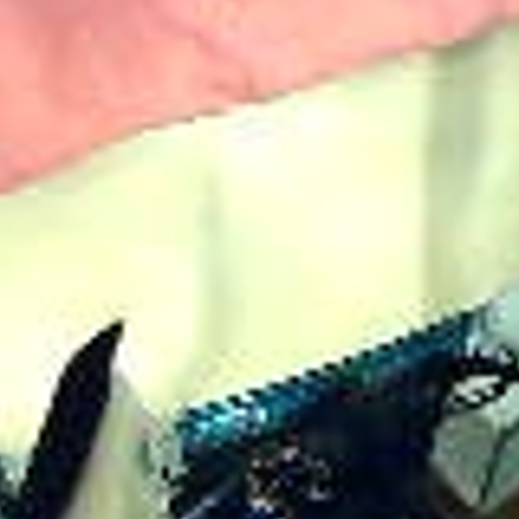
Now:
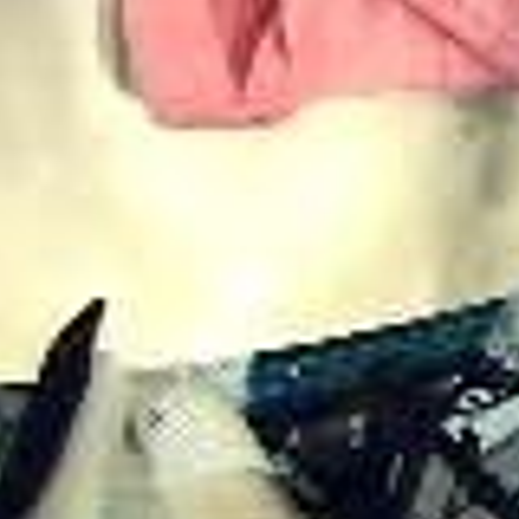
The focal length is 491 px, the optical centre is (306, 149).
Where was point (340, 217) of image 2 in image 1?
[213, 290]
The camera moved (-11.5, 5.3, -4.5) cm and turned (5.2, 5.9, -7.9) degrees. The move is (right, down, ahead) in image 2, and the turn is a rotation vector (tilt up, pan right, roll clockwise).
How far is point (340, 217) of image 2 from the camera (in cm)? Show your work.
In image 1: (213, 290)
Lens distortion: small
Corrected for the turn = (213, 290) rotated by (-5.2, -5.9, 7.9) degrees = (133, 326)
Parallax in x = 133 − 340 = -207 px
Pixels from centre = 133 − 306 = -173 px
Depth = (focal length × move right − pixels from centre × move ahead) / parallax = (491 × (-11.5) − (-173) × (-4.5)) / (-207) = (-5646.5 − 778.5) / (-207) = -6425 / (-207) = 31.0 cm
